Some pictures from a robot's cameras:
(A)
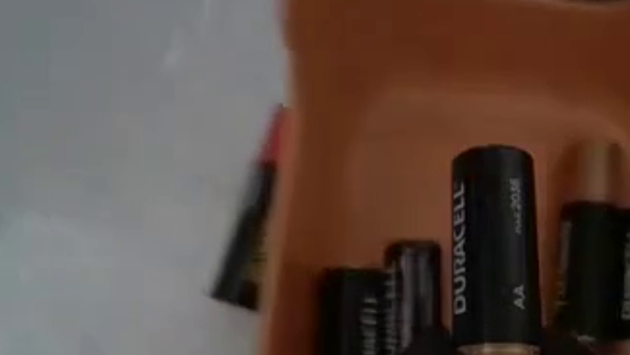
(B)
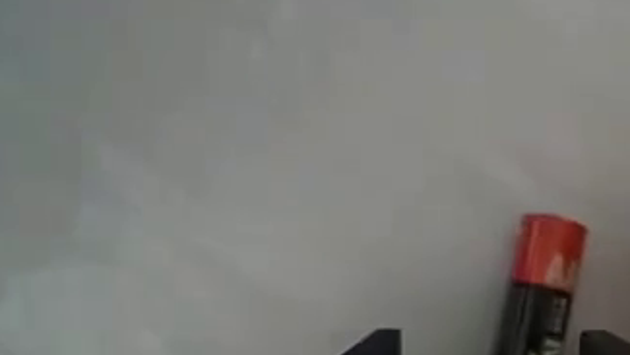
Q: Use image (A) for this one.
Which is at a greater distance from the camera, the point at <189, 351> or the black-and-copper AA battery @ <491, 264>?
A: point at <189, 351>
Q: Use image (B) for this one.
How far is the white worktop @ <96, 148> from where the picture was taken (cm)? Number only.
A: 16.1
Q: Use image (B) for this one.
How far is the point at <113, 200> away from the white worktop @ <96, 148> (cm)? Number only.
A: 1.4
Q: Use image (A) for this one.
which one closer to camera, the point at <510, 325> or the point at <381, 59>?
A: point at <510, 325>
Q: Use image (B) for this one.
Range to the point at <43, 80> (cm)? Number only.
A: 16.8
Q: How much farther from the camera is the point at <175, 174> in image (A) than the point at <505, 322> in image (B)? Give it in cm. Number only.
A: 4.0
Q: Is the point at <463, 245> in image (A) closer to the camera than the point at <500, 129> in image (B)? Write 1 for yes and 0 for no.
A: 1
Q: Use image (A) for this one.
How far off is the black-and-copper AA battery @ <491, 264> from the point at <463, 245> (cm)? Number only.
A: 0.6
